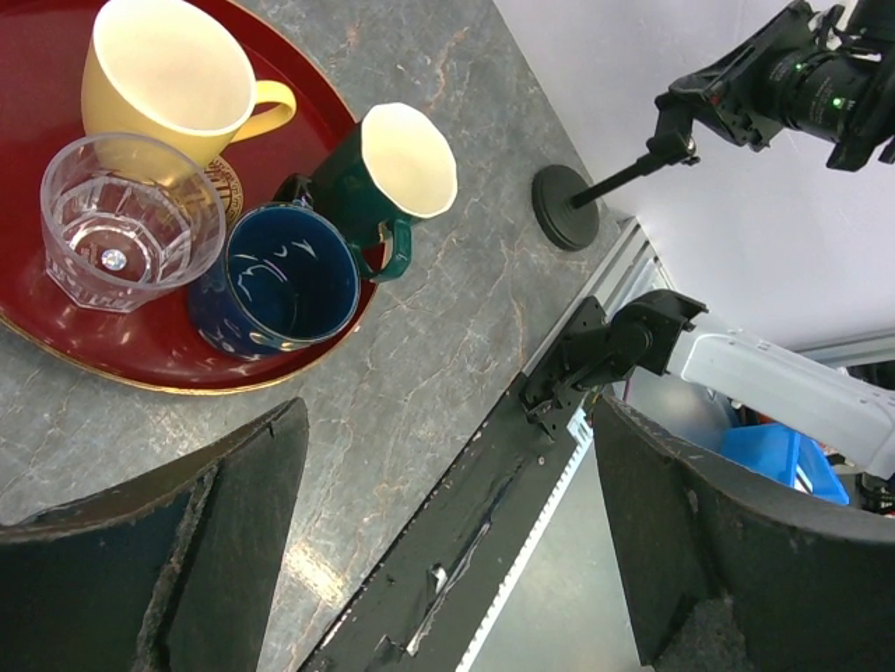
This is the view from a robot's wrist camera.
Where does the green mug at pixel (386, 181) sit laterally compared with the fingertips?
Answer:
Left: 0.044 m.
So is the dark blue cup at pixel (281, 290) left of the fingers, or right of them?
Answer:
Left.
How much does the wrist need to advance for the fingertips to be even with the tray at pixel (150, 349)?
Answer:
Approximately 0.135 m.
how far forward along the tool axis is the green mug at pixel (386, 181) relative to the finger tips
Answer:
Approximately 0.236 m.
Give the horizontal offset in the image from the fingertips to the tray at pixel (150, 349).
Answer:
Left: 0.192 m.
